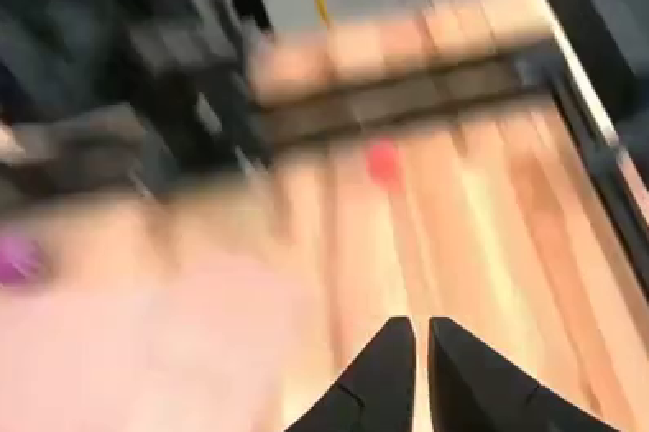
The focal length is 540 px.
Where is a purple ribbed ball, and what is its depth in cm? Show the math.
Pixel: (10, 257)
Opposite edges: (11, 229), (11, 288)
Size in pixels = 288 - 229 = 59 px
Real size ≈ 5.5 cm
Depth = focal length * real size / size in pixels = 540 * 5.5 / 59 = 50.3 cm
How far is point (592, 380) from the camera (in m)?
0.38
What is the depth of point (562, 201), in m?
0.46
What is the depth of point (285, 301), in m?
0.45
